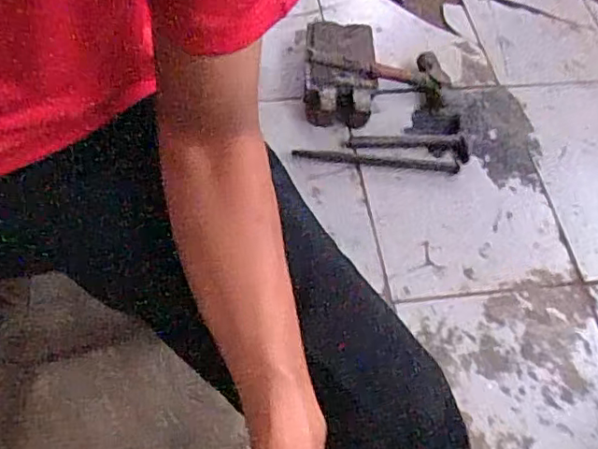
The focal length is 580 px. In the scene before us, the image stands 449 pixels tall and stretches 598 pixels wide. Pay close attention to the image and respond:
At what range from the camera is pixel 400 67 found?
105.7cm

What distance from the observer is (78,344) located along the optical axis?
0.77m

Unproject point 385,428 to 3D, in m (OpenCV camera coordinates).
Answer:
(0.073, 0.172, 0.491)

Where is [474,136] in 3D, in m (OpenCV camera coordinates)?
(0.299, -0.151, 0.992)

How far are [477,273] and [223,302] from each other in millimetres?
588

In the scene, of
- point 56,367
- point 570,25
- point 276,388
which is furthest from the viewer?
point 570,25

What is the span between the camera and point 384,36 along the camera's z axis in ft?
3.56

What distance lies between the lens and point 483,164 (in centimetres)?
96.8

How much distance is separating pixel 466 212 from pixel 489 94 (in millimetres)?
260

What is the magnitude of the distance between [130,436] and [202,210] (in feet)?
1.52

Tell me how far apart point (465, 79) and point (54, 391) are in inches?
33.11

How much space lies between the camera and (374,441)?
49.5 cm

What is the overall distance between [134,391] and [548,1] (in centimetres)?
106.5

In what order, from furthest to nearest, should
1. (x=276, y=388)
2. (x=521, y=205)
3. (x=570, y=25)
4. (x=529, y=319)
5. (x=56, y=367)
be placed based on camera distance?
(x=570, y=25) > (x=521, y=205) > (x=529, y=319) > (x=56, y=367) > (x=276, y=388)

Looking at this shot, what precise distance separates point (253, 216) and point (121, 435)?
0.47 m

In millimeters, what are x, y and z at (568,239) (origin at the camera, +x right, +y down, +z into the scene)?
(427, 24, 920)

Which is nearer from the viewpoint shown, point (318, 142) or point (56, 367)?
point (56, 367)

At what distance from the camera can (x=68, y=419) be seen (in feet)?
2.41

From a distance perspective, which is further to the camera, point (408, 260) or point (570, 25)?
point (570, 25)

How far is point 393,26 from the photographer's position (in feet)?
3.63

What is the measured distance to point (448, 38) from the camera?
3.644ft

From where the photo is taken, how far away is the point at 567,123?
1027 millimetres

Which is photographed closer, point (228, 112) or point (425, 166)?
point (228, 112)
